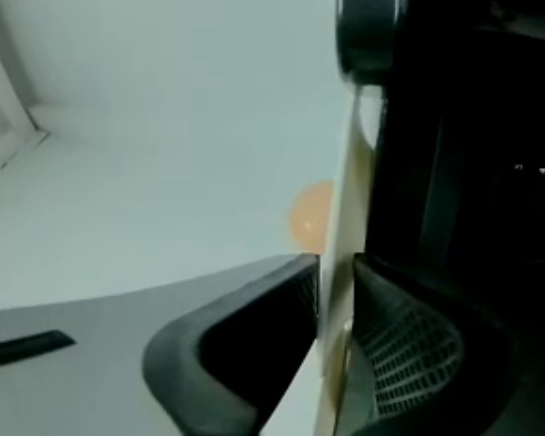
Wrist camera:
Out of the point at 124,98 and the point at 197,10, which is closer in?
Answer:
The point at 197,10
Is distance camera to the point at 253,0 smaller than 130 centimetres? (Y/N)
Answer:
Y
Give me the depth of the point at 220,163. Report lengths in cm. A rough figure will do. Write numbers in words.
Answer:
One hundred seven centimetres
